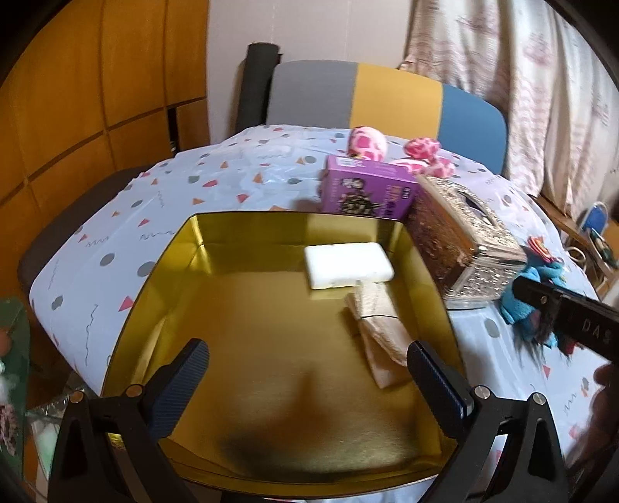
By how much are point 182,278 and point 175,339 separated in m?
0.083

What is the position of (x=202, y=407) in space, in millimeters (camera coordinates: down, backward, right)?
(117, -166, -90)

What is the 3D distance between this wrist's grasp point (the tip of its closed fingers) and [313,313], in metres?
0.112

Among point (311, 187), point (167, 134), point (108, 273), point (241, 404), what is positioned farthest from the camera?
point (167, 134)

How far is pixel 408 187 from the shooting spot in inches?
10.72

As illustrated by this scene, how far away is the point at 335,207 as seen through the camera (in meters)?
0.299

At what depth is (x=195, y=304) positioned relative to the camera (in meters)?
0.242

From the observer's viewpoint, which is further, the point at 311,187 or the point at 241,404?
the point at 311,187

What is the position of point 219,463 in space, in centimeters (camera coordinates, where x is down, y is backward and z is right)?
(15.3, -13.3, -7.0)

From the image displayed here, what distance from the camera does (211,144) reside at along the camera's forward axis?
1.291 m

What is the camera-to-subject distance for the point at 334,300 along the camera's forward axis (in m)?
0.255

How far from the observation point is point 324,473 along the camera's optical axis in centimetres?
13.4

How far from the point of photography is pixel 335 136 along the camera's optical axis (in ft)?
2.234

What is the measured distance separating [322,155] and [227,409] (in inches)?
23.05

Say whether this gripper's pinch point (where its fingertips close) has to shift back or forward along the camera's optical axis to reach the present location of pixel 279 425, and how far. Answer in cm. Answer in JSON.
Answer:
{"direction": "forward", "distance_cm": 3.2}

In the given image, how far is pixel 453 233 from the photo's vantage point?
0.711 feet

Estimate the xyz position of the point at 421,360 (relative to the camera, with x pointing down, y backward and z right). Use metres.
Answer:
(0.039, -0.091, 0.050)

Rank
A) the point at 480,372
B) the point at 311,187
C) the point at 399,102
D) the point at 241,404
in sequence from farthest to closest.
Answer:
the point at 399,102 → the point at 311,187 → the point at 480,372 → the point at 241,404

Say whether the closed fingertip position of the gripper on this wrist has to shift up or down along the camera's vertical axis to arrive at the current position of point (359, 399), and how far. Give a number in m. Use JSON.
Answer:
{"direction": "down", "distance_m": 0.077}

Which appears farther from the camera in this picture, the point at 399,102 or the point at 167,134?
the point at 167,134

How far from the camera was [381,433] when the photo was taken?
0.158 m

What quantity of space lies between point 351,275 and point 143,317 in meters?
0.221

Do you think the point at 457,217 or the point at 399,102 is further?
the point at 399,102

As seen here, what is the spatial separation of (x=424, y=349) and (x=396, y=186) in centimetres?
23.7

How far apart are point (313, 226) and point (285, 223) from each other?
0.115ft

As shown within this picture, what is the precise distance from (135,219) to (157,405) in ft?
1.438

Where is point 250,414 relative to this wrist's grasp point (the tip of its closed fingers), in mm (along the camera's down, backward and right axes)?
(84, -37, -47)
